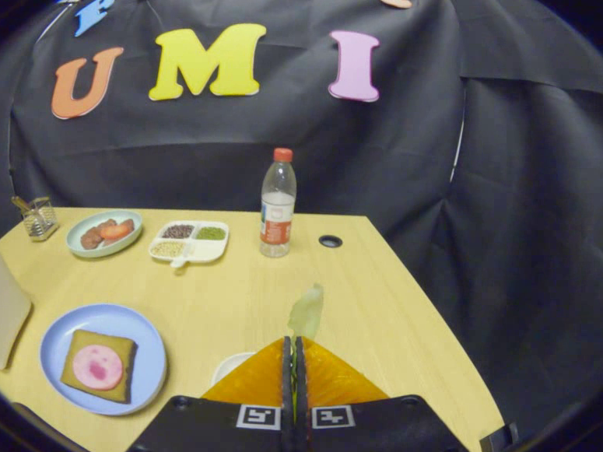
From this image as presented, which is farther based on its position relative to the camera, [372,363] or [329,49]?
[329,49]

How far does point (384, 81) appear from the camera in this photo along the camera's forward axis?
66.1 cm

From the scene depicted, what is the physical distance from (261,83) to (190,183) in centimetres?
42.3

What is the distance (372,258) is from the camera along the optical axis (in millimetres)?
556

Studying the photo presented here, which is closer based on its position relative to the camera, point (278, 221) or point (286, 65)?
point (278, 221)

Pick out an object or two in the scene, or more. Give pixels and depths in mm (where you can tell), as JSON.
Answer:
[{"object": "brown bread slice", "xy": [78, 346]}, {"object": "pale green leaf", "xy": [307, 311]}, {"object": "white compartment dish", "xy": [190, 241], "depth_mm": 503}, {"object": "tray", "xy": [229, 366]}, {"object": "small glass holder", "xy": [39, 217]}, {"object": "blue plate", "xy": [148, 356], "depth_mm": 228}]

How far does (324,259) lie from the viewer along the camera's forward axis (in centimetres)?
53.5

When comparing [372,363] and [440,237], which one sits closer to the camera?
[372,363]

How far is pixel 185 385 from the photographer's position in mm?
216

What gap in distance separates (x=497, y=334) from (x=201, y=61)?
4.576 feet

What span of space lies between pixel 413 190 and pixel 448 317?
590 mm

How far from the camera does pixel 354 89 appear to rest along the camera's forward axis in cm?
66.7

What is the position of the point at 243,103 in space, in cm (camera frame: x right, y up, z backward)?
(-17.4, 42.5, -65.9)

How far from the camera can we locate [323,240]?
2.012 ft

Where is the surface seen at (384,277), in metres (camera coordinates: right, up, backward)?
(0.173, -0.122, -0.491)

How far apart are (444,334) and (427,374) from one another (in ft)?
0.341

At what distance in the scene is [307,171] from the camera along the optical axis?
0.803 m

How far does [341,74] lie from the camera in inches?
25.05
